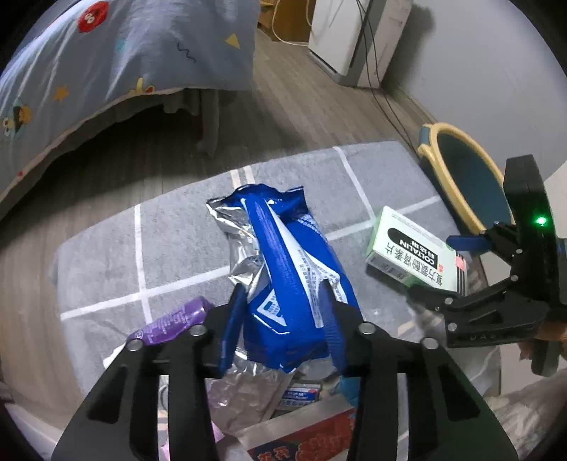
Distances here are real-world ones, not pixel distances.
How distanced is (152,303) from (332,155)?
259 millimetres

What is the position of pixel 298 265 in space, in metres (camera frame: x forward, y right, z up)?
(0.137, 0.009, -0.020)

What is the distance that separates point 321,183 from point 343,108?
624 millimetres

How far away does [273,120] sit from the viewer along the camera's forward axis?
0.607 metres

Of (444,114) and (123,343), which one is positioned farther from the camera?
(444,114)

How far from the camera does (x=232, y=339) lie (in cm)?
8.1

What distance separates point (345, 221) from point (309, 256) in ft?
0.290

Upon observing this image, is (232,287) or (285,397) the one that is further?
(232,287)

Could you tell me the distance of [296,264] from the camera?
13.7 centimetres

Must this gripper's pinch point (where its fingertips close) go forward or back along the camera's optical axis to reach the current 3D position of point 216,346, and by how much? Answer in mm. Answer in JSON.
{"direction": "back", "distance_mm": 60}

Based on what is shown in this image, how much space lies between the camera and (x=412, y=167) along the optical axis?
265 millimetres

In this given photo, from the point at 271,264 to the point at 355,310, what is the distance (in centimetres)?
6.4

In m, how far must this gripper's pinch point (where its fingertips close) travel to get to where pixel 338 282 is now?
0.038

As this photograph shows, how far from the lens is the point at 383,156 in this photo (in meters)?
0.265

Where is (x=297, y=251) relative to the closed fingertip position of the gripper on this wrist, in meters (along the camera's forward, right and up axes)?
(0.013, 0.009, 0.024)

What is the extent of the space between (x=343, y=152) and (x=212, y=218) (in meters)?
0.178

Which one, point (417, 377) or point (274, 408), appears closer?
point (417, 377)

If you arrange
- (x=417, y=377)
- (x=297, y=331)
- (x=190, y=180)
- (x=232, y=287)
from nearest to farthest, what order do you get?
1. (x=417, y=377)
2. (x=297, y=331)
3. (x=232, y=287)
4. (x=190, y=180)

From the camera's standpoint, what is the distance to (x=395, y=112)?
0.735 meters

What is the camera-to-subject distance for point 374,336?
71 millimetres

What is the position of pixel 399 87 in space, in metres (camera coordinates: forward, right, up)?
(0.732, 0.527, 0.673)

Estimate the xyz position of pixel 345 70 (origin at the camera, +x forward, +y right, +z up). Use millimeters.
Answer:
(696, 254, 683)

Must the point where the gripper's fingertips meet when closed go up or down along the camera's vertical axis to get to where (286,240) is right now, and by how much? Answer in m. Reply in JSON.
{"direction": "up", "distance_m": 0.031}

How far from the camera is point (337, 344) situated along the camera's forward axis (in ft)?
0.251

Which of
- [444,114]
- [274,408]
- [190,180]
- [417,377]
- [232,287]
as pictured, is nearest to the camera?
[417,377]

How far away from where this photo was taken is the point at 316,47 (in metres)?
0.777

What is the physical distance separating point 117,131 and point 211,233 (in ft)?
2.369
